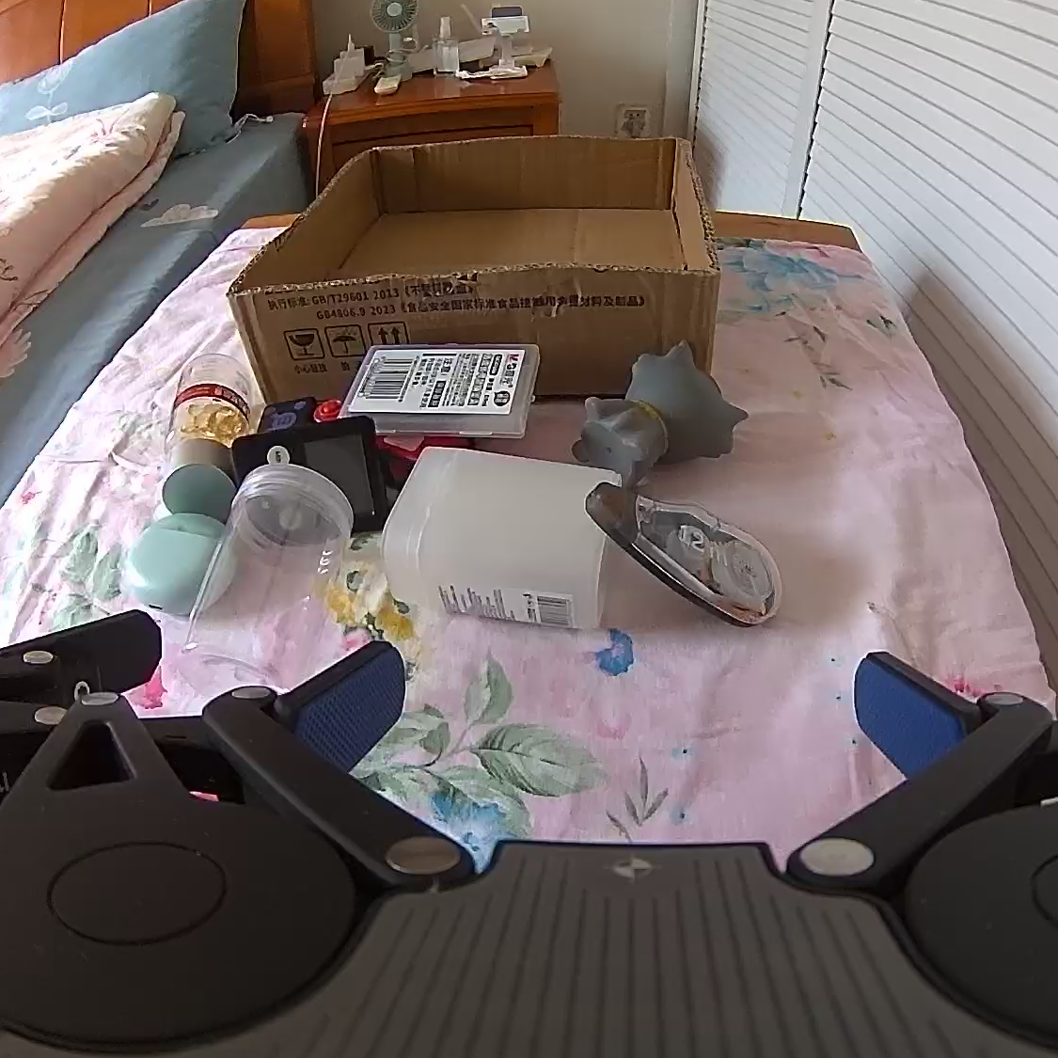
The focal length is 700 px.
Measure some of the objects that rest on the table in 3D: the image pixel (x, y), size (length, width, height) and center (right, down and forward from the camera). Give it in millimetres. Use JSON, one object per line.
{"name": "white plastic container", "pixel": [480, 533], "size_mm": [81, 55, 40], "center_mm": [-9, 8, 276]}

